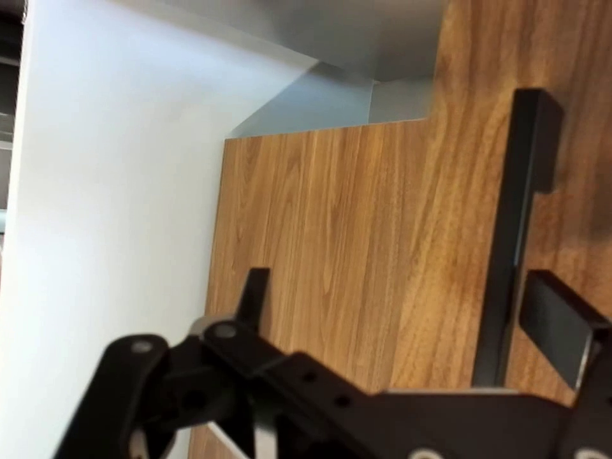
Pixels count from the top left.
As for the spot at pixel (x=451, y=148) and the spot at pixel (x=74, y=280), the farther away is the spot at pixel (x=74, y=280).
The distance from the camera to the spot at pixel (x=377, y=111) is 40.1 in.
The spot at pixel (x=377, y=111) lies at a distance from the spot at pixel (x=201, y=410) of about 38.2 in.
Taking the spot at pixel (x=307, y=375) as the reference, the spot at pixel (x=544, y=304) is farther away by 2.1 in.
